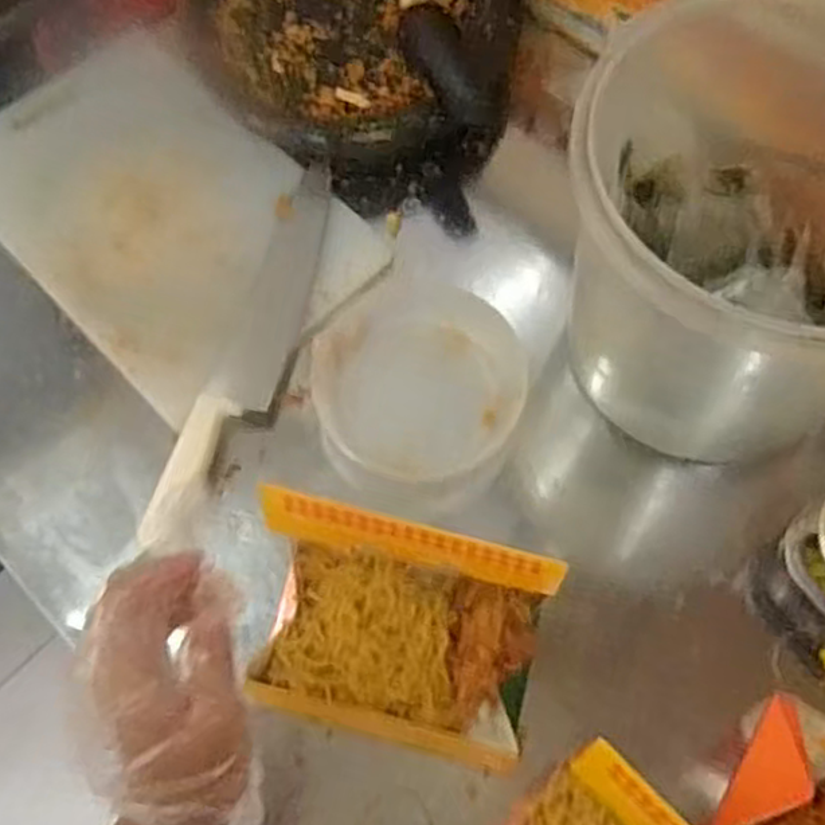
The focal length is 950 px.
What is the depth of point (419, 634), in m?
0.519
